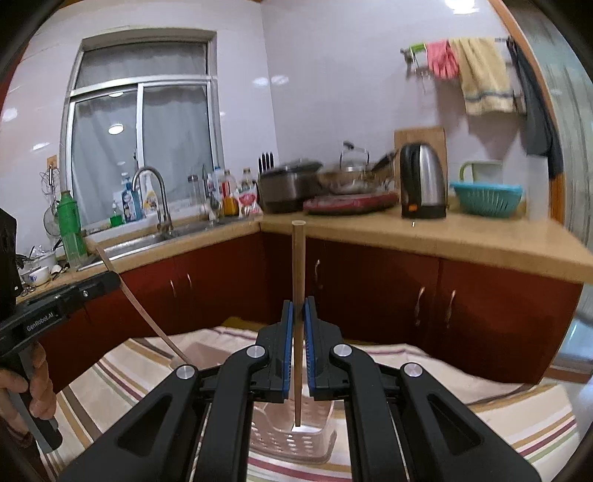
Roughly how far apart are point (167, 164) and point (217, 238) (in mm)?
892

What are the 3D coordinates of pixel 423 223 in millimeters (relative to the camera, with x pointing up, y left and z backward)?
(73, -339, -547)

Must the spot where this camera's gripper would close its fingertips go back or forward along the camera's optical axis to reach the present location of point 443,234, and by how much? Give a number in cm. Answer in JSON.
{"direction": "forward", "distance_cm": 29.5}

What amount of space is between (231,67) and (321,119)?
33.20 inches

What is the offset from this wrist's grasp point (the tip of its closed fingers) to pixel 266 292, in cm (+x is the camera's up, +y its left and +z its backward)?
(-15.4, 14.1, -87.5)

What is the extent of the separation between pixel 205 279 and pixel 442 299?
77.6 cm

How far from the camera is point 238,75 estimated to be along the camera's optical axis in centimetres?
127.5

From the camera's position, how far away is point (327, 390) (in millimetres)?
61

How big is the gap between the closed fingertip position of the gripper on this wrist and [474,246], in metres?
0.40

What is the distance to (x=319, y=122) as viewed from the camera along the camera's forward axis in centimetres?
123.4

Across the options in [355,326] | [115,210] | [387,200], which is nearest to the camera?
[355,326]

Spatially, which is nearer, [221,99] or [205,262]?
[205,262]

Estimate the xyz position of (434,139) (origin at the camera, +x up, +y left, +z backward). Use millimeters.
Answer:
(466, -581, -752)

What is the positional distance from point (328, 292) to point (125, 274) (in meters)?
0.69

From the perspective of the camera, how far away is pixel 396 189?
0.89m

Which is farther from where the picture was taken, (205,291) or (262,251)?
(262,251)

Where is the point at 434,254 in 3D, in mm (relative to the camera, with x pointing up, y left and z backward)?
(-11, -287, -418)

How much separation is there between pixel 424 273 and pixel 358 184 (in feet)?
1.49

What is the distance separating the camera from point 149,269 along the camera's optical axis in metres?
0.66

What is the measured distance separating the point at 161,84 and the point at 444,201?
1762 mm

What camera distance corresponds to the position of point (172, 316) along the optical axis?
2.387ft

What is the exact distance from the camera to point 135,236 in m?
1.04

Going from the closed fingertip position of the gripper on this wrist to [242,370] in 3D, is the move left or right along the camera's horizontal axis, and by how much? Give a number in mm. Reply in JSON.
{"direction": "left", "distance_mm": 19}

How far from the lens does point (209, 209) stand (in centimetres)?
122.6

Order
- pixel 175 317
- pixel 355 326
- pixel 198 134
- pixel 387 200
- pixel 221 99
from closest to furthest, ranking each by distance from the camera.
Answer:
1. pixel 355 326
2. pixel 175 317
3. pixel 387 200
4. pixel 221 99
5. pixel 198 134

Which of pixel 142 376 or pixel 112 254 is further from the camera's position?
pixel 112 254

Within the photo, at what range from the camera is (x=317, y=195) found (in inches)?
40.12
